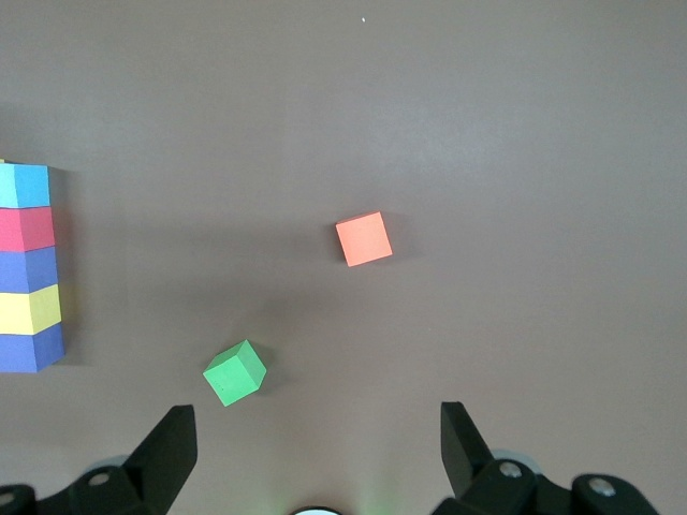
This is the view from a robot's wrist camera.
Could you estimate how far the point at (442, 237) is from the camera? Roughly 24.2 in from the viewpoint.
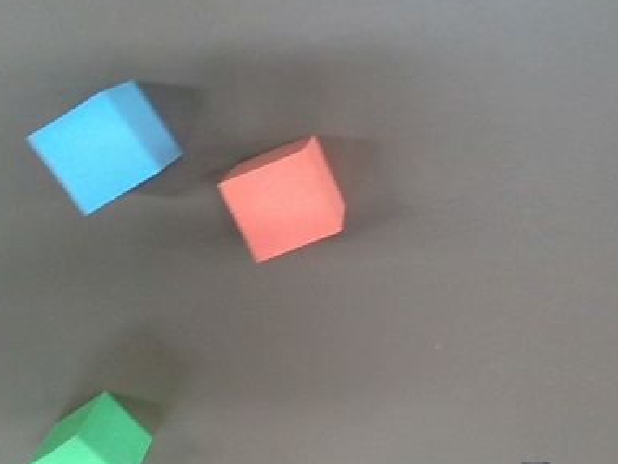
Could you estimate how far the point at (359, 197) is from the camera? Roughly 18.6 in from the viewpoint.
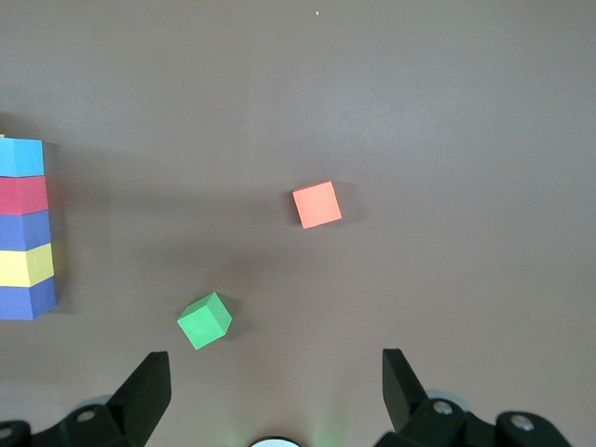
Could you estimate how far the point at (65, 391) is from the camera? Roughly 27.6 in from the viewpoint.
